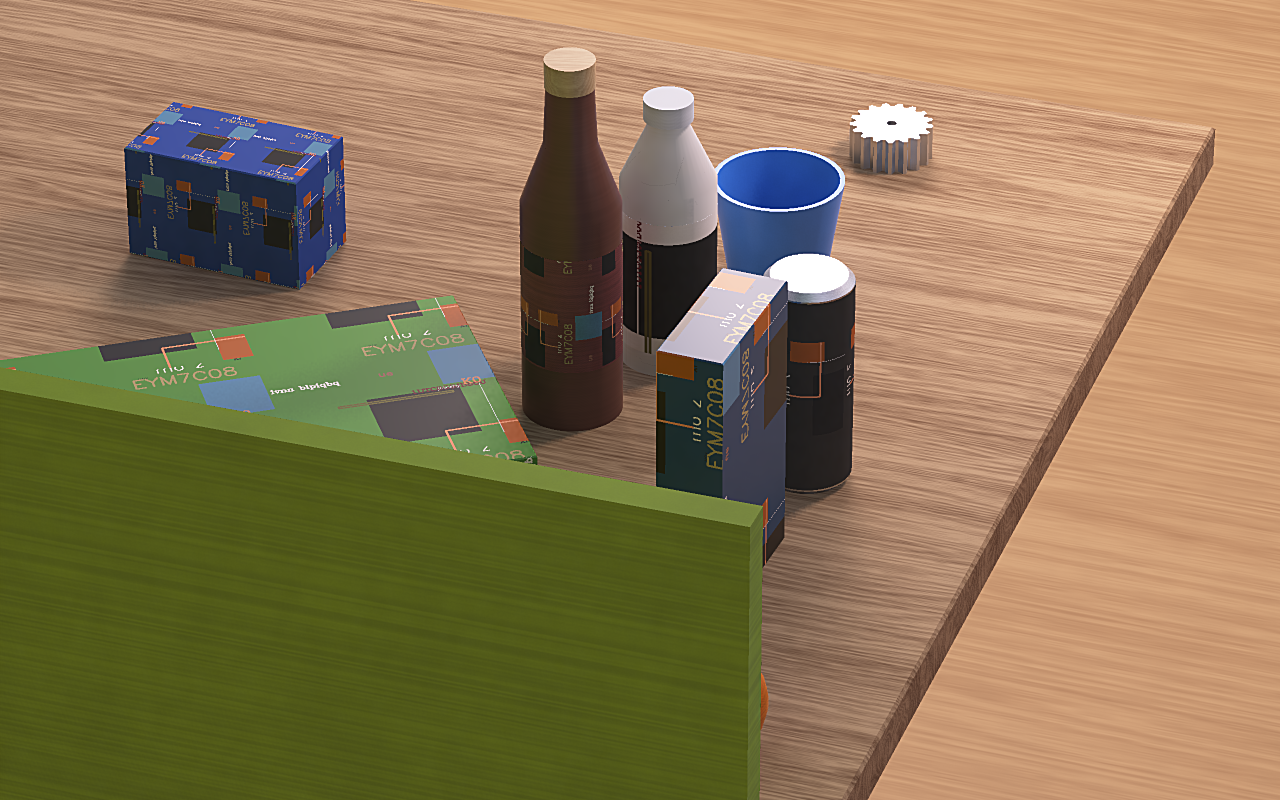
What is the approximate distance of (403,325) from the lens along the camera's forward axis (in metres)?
3.334

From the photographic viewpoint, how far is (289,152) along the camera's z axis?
3.471m

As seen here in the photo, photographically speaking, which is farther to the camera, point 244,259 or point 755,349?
point 244,259

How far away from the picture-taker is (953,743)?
4.159 m

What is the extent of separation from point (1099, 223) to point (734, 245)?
257 millimetres

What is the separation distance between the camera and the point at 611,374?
3.326 metres

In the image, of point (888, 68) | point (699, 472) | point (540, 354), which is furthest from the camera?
point (888, 68)

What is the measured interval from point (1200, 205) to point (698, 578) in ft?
7.227

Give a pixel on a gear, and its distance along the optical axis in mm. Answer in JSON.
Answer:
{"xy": [891, 139], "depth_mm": 3595}

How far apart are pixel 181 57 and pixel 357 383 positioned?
53.2 centimetres

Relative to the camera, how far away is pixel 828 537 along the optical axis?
10.605ft

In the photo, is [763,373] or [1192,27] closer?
[763,373]

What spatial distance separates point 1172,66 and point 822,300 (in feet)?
6.326

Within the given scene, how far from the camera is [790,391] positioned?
323.5cm

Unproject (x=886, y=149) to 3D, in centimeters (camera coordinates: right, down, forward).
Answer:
(15.7, -15.9, 359.6)

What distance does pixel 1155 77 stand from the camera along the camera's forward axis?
5.061m

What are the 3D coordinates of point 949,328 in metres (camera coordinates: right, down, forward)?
(0.188, -0.043, 3.436)

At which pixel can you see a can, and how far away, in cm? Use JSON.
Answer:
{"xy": [818, 371], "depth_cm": 322.6}

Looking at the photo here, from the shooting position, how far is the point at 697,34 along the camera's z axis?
5134 mm
